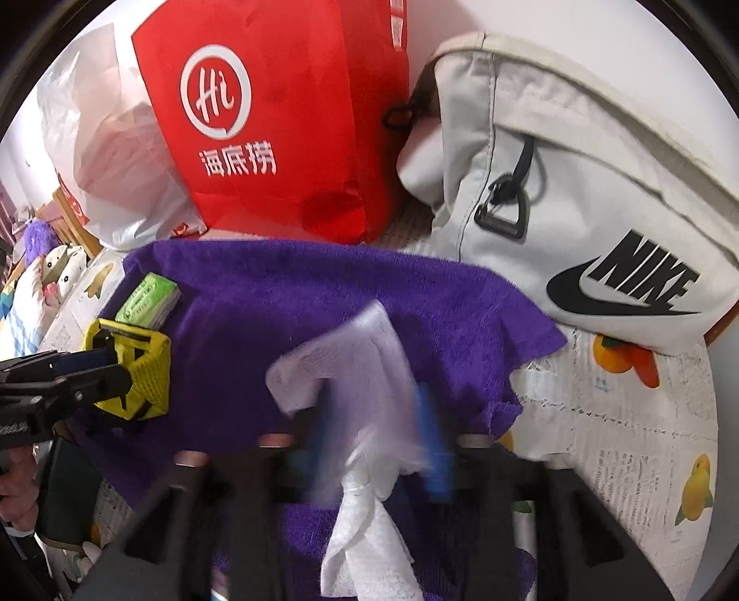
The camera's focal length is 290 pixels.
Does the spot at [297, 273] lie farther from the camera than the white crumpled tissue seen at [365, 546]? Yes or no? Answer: Yes
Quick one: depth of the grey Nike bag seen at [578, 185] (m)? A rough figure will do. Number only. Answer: 0.12
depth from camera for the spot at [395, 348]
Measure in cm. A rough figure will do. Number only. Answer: 15
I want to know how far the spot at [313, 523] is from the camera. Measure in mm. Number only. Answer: 116
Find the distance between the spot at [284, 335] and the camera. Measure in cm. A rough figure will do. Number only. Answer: 19
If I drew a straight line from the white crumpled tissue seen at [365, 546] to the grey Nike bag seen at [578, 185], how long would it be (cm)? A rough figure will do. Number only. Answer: 21
